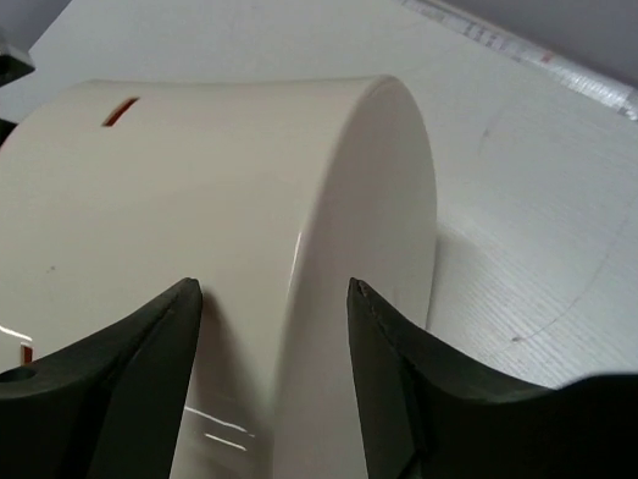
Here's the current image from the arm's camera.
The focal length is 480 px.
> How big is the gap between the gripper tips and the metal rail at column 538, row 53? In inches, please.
14.8 in
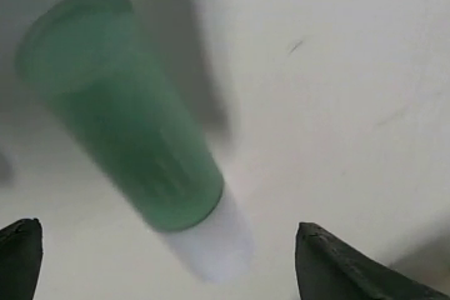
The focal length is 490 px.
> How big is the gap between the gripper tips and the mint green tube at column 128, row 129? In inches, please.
1.3 in
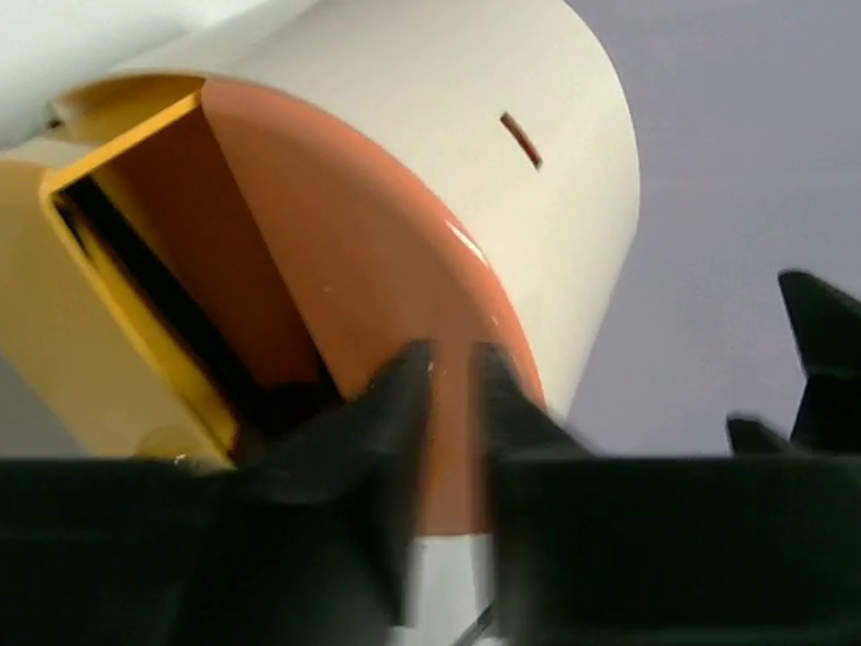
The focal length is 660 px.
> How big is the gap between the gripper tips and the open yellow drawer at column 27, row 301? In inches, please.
4.9 in
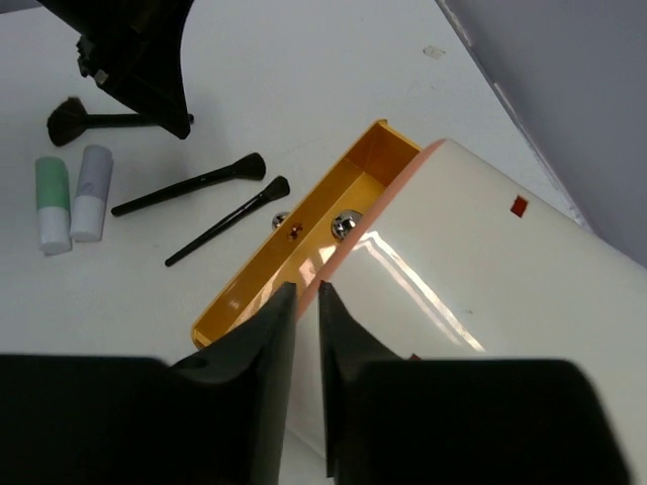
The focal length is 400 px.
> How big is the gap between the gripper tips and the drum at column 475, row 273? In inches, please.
3.6 in
